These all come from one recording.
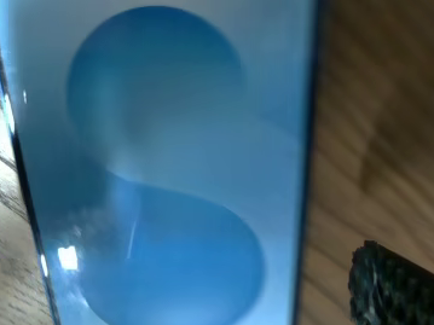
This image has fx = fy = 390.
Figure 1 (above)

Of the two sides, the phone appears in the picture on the left.
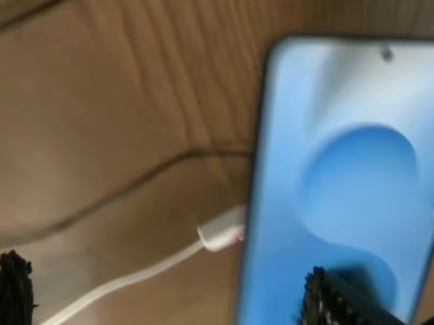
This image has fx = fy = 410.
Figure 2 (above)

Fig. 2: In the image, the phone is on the right.
